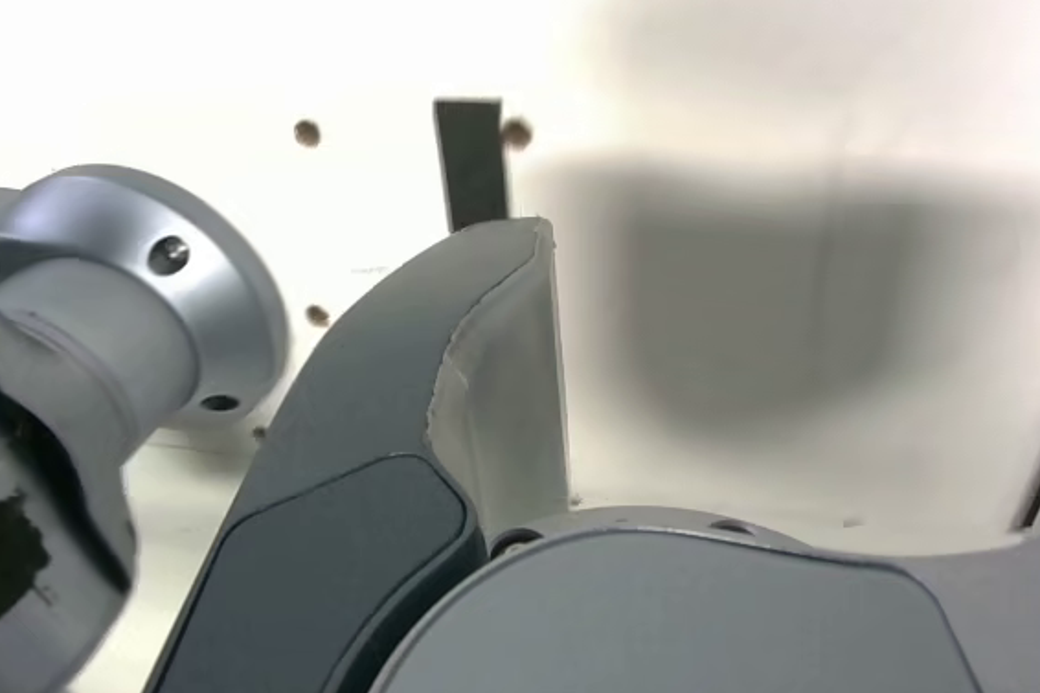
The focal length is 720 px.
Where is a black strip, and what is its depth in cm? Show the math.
Position in the image: (469, 162)
Edge pixels: (441, 165), (504, 160)
Apparent size = sqrt((504 - 441)^2 + (165 - 160)^2) = 63 px
Actual size ≈ 1.9 cm
Depth = focal length * actual size / apparent size = 720 * 1.9 / 63 = 21.7 cm
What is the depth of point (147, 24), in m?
0.21
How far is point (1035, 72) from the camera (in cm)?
17.1
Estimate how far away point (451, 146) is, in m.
0.21
